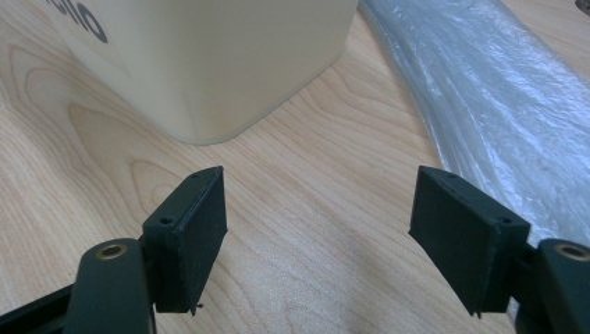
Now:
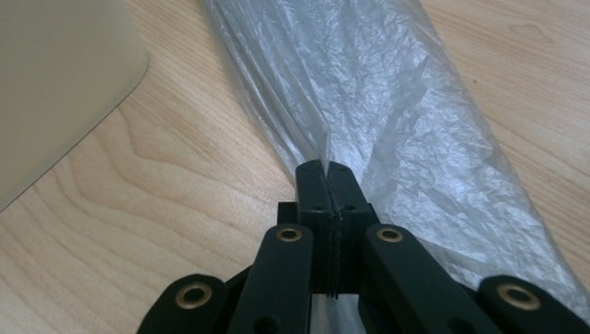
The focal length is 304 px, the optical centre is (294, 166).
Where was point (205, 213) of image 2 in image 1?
[407, 129]
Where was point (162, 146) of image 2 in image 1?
[368, 91]
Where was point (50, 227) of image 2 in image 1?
[307, 123]
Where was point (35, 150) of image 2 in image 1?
[301, 75]
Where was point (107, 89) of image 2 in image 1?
[334, 51]
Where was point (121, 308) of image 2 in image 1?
[368, 171]
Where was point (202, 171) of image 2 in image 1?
[399, 107]
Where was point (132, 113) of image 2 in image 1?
[342, 70]
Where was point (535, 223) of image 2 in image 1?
out of view
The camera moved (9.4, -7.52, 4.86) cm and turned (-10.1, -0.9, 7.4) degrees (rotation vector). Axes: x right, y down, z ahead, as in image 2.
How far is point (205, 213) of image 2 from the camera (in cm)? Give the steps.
Same point in image 1: (407, 129)
Lens distortion: small
With the camera's turn undone = (407, 129) rotated by (10.1, 0.9, -7.4) degrees = (408, 57)
Parallax in x = 408 - 205 = 203 px
Pixels from centre = 408 - 294 = 114 px
Depth = (focal length * move right - pixels from centre * move ahead) / parallax = (304 * 9.4 - 114 * 4.86) / 203 = (2857.6 - 554.04) / 203 = 2303.56 / 203 = 11.3 cm
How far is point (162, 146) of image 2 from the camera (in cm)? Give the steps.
Same point in image 1: (368, 91)
Lens distortion: small
With the camera's turn undone = (368, 91) rotated by (10.1, 0.9, -7.4) degrees = (363, 20)
Parallax in x = 363 - 162 = 201 px
Pixels from centre = 363 - 294 = 69 px
Depth = (focal length * move right - pixels from centre * move ahead) / parallax = (304 * 9.4 - 69 * 4.86) / 201 = (2857.6 - 335.34) / 201 = 2522.26 / 201 = 12.5 cm
